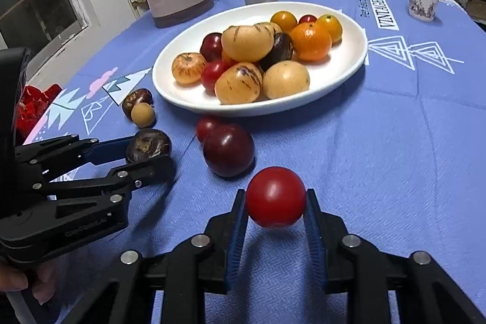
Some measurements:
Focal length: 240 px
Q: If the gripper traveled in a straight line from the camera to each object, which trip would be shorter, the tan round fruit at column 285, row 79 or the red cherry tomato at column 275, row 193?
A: the red cherry tomato
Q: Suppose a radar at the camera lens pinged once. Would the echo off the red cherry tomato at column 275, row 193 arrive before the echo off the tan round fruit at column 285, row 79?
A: yes
